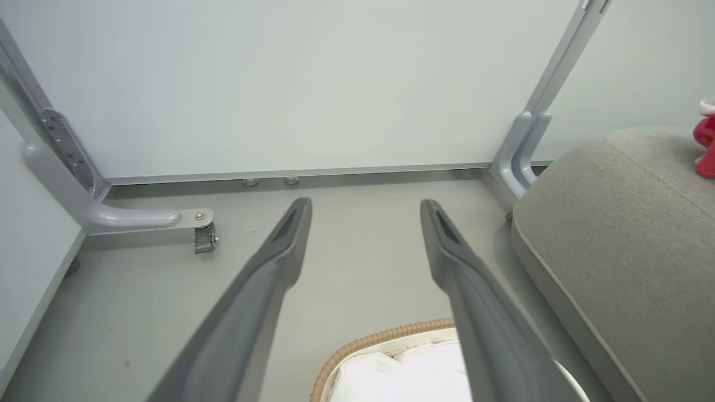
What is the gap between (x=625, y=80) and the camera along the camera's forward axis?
2.176ft

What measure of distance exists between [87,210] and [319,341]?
441 mm

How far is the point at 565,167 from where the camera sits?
451 mm

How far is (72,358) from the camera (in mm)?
380

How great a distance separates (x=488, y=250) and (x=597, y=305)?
249 millimetres

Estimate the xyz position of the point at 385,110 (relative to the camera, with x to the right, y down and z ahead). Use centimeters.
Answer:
(5.5, -16.9, 57.8)

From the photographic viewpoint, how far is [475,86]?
58.6 cm

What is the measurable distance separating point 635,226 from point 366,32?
48.9 cm

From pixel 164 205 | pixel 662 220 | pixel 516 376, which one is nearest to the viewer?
pixel 516 376

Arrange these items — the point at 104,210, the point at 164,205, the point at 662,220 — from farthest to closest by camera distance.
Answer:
the point at 164,205
the point at 104,210
the point at 662,220

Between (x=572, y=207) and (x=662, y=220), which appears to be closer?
(x=662, y=220)

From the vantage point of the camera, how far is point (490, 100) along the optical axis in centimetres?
61.8

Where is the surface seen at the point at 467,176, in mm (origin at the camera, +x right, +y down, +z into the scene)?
(326, -44, 827)

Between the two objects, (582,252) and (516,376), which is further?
(582,252)

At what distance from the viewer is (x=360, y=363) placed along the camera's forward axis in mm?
319

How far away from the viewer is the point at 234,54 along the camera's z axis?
442mm

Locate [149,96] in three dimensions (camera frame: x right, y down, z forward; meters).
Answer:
(-0.359, -0.160, 0.454)

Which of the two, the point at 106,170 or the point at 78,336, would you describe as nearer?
the point at 78,336

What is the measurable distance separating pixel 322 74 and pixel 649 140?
528 millimetres

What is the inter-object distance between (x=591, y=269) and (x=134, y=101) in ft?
2.56

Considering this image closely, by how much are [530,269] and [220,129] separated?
65.7 cm

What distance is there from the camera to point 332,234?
61.1 centimetres

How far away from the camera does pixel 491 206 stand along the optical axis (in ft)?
2.43
